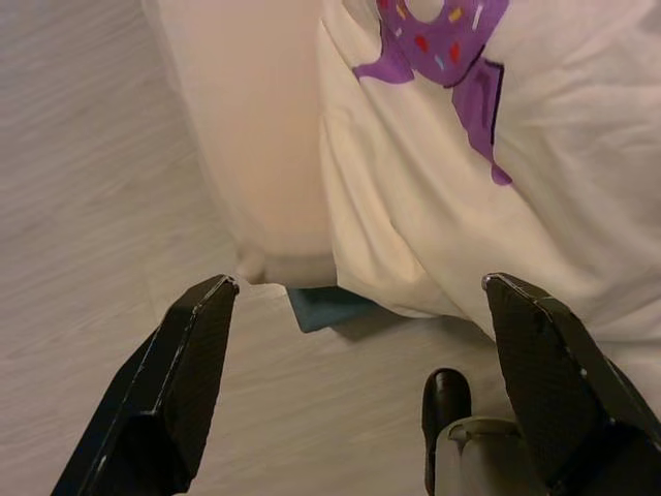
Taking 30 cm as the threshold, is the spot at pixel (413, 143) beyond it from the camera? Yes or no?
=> No
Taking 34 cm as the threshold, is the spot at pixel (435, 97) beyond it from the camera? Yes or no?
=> No
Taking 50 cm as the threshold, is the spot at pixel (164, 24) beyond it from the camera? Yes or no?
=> No
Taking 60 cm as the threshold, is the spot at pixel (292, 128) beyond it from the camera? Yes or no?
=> No
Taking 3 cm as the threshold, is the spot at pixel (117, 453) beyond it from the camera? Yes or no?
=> Yes
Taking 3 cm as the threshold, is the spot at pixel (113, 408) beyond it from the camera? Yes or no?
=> Yes
